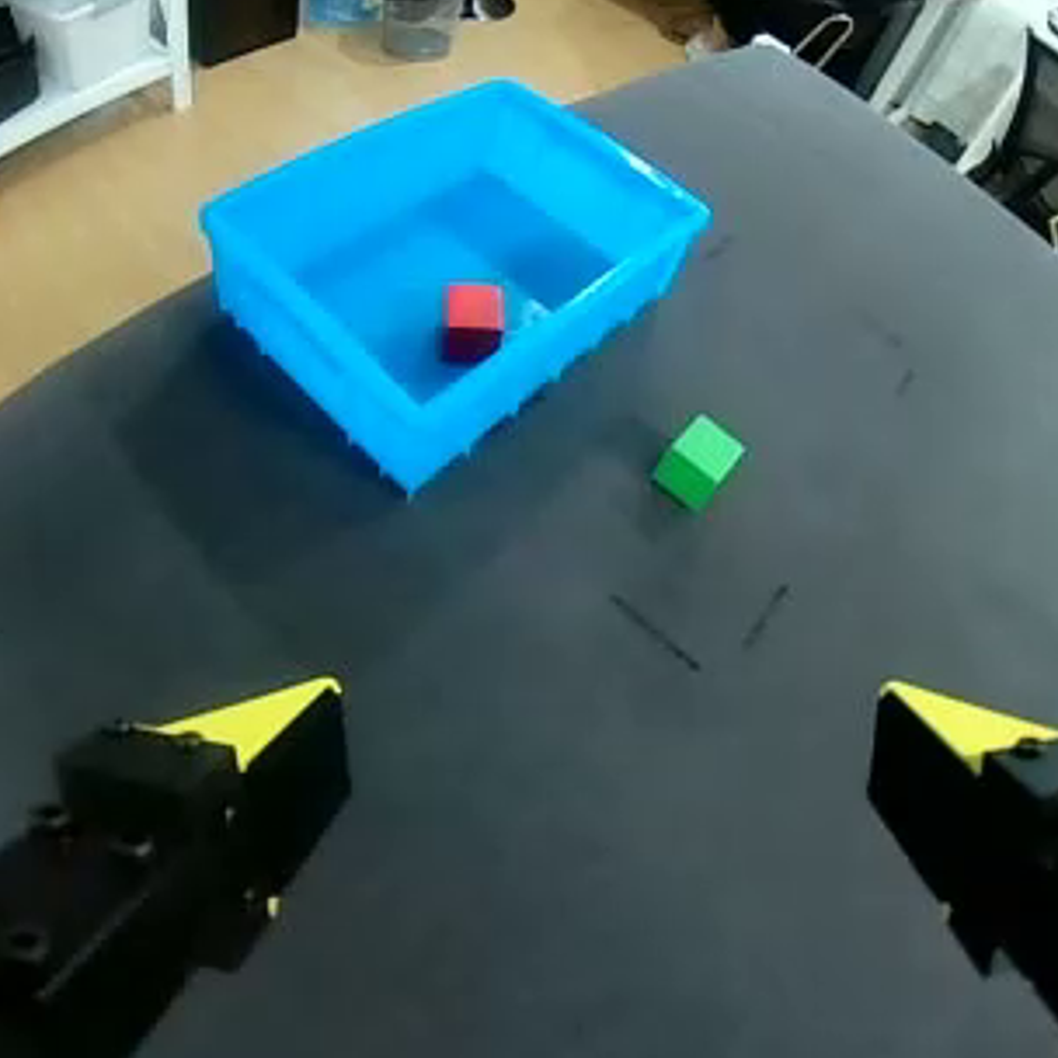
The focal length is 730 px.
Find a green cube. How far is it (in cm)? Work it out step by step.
Location: (701, 454)
Edges: (672, 496), (722, 429)
Span in the image = √((722 − 672)² + (496 − 429)²) = 84 px
True span ≈ 4.2 cm
Distance = focal length × true span / span in the image = 730 × 4.2 / 84 = 36.5 cm
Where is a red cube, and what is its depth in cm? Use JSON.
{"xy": [471, 304], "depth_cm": 36.2}
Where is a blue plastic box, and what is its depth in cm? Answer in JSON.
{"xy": [485, 186], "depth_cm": 46.4}
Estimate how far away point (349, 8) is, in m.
1.808
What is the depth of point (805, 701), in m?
0.326
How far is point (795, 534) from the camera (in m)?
0.380
